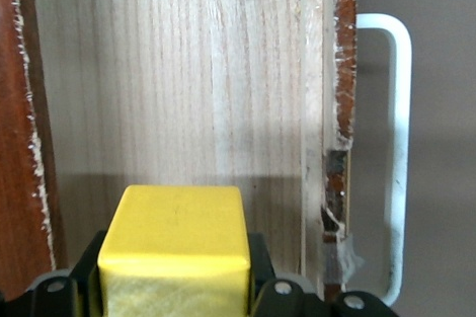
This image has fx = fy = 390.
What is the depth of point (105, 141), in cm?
27.1
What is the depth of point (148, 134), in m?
0.265
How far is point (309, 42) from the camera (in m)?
0.192
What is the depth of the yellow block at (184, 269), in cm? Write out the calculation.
Real span ≈ 4.9 cm
Opposite edges: (99, 269), (249, 269)
Span in pixels = 249 − 99 = 150 px
Distance = focal length × real span / span in pixels = 390 × 4.9 / 150 = 12.7 cm
